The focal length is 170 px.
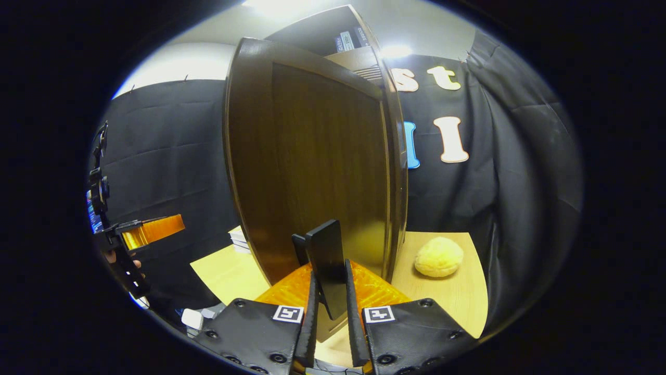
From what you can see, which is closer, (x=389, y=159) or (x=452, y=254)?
(x=389, y=159)

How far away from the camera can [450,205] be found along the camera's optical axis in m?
0.792

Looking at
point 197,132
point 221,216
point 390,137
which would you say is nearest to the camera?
point 390,137

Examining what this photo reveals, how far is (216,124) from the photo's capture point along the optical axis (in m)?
1.027

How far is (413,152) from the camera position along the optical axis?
83.3 cm

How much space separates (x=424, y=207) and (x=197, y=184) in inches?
62.38

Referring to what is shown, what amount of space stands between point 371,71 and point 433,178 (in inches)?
30.02

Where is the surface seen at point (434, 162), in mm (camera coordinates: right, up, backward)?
(556, 184, -791)

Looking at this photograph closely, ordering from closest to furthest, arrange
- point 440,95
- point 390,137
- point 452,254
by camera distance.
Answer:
point 390,137 < point 452,254 < point 440,95

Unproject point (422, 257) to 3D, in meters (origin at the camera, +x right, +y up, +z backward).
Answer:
(0.283, -0.237, -0.442)

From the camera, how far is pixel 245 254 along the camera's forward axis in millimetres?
691

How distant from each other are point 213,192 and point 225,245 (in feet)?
1.688

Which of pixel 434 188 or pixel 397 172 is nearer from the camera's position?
pixel 397 172

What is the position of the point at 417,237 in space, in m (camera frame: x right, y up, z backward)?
(0.409, -0.255, -0.724)

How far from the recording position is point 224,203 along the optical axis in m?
1.183

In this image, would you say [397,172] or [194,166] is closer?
[397,172]

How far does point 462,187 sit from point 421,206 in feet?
0.929

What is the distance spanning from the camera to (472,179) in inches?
27.71

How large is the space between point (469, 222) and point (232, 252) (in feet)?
4.424

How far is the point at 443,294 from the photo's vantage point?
0.330 metres

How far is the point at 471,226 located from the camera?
2.424ft

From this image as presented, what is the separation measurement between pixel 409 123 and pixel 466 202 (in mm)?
614

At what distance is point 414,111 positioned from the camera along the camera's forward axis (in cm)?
78.0
